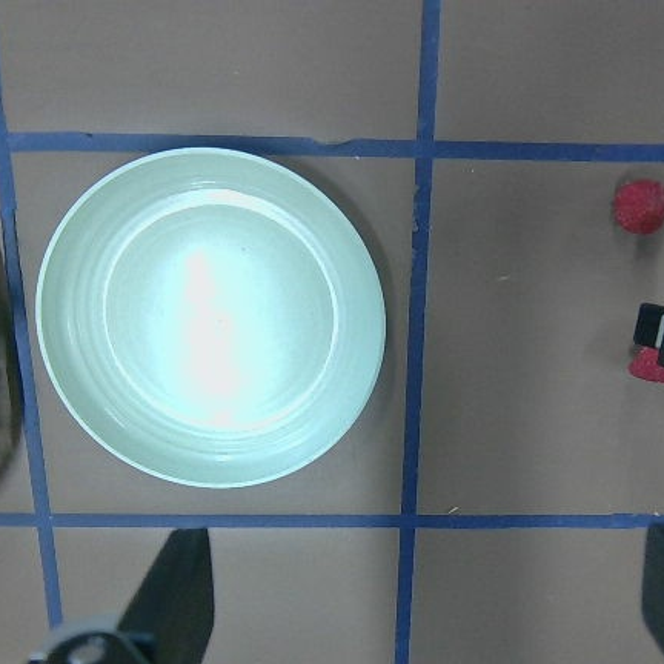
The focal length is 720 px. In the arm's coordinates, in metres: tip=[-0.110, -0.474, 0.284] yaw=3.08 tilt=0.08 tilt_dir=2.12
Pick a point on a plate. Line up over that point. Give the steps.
Plate: at (211, 318)
Going straight down, the gripper lands at: (383, 310)
Gap right in the image ≈ -0.101 m
Gap up in the image ≈ -0.004 m
Image right, in the arm's axes = (cos(yaw), sin(yaw)) = (cos(3.08), sin(3.08)) = (-0.998, 0.062)
Image up, in the arm's axes = (-sin(yaw), cos(yaw)) = (-0.062, -0.998)
Move = gap right × image right + gap up × image up = -0.101 × (-0.998, 0.062) + (-0.004) × (-0.062, -0.998) = (0.101, -0.002) m
New position = tip + move = (-0.110, -0.474) + (0.101, -0.002) = (-0.009, -0.476) m
Distance to move = √(0.101² + (-0.002)²) = 0.101 m
Lined up to begin with (within 0.02 m)? 0.101 ≥ 0.02, so no
